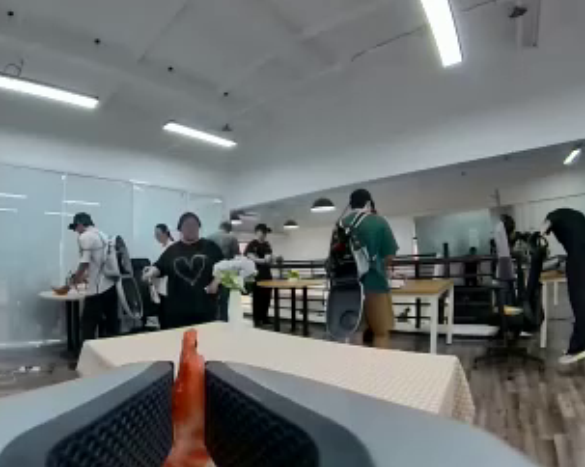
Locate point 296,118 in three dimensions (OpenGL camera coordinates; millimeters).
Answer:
(130, 1919, -4829)

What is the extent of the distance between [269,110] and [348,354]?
4.513 metres

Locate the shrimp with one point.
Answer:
[188,412]

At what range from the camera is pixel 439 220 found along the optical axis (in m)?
7.407

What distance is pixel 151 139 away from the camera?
4.188 meters

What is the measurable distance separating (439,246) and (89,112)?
8.011 m

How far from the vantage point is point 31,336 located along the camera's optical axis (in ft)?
8.243

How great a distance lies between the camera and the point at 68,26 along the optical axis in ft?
6.786

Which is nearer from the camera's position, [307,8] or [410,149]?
[307,8]

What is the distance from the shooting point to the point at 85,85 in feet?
9.639

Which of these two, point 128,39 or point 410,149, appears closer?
point 128,39

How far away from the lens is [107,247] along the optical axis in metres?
2.499

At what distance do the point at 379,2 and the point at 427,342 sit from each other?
3771 millimetres

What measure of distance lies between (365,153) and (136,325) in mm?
4062

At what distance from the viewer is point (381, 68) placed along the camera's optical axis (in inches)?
149.62

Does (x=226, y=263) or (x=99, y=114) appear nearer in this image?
(x=226, y=263)

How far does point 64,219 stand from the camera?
2966 mm

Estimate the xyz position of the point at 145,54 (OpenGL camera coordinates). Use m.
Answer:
(-1.688, 2.257, -2.918)
